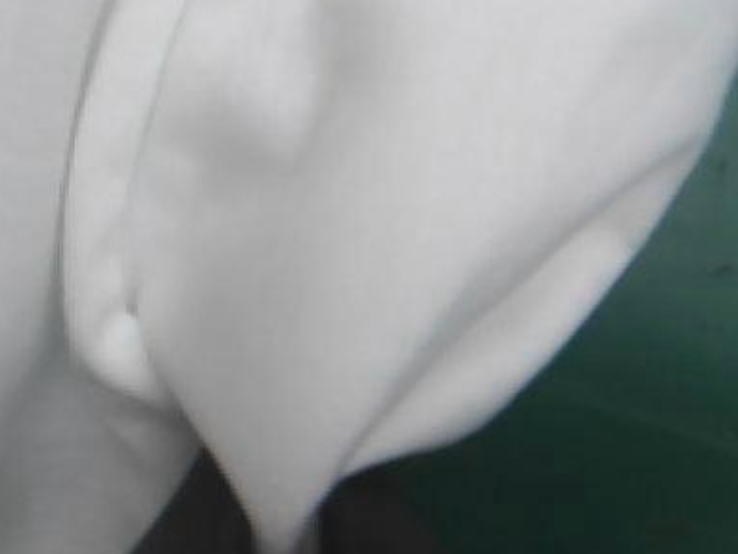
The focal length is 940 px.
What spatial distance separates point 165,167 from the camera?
0.115m

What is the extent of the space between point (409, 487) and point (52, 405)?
0.160 feet

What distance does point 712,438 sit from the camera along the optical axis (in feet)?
0.410

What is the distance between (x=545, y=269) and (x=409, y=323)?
0.019m

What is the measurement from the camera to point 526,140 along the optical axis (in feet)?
0.358

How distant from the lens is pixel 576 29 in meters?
0.109

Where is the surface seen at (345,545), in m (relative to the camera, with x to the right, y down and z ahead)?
(-0.002, 0.025, 0.091)

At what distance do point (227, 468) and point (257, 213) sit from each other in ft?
0.098

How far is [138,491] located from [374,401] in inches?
1.51

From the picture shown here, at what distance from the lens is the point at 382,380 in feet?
0.354

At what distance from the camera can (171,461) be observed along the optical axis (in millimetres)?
122

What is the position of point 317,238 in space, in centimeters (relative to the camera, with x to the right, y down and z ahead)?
(-0.6, -0.4, 10.9)

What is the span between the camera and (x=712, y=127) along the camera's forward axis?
4.53 inches

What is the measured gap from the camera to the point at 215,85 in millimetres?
112

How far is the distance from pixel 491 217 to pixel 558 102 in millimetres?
15

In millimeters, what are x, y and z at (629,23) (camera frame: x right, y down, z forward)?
(29, -28, 109)

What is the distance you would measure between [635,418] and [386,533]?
0.150 feet

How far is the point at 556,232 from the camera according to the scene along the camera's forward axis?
0.372 feet
